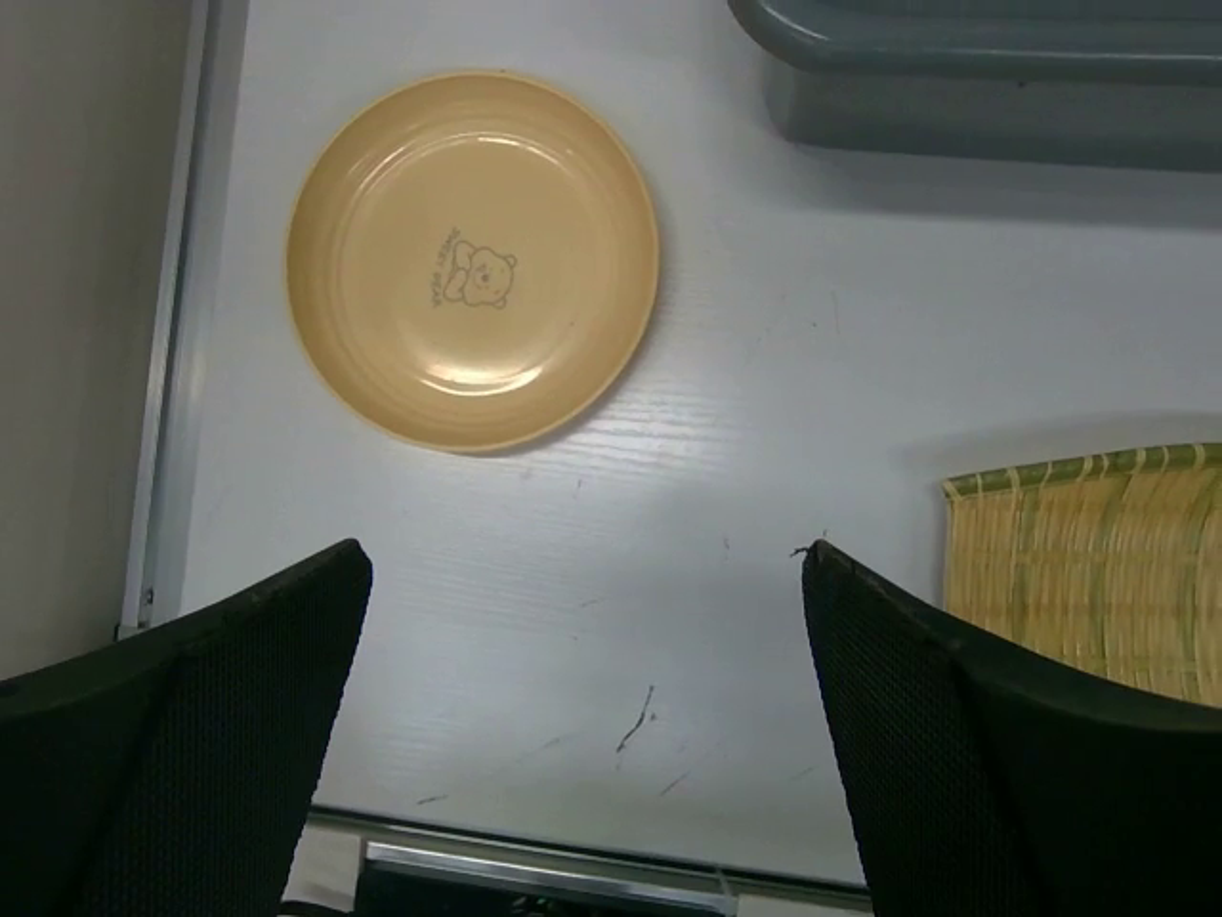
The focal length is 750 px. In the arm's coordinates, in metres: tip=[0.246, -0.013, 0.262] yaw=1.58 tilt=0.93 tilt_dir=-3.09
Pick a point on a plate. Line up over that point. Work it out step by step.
Plate: pixel (472, 230)
Going straight down, the gripper lands at: (632, 519)
Offset right in the picture ≈ -0.088 m
Offset up in the picture ≈ 0.156 m
Picture right, in the arm's axes = (cos(yaw), sin(yaw)) = (cos(1.58), sin(1.58)) = (-0.009, 1.000)
Picture up, in the arm's axes = (-sin(yaw), cos(yaw)) = (-1.000, -0.009)
Move = offset right × picture right + offset up × picture up = -0.088 × (-0.009, 1.000) + 0.156 × (-1.000, -0.009) = (-0.155, -0.089) m
New position = tip + move = (0.246, -0.013) + (-0.155, -0.089) = (0.091, -0.102) m
Distance to move = √((-0.155)² + (-0.089)²) = 0.179 m
Lined up already (within 0.02 m)? 0.179 ≥ 0.02, so no
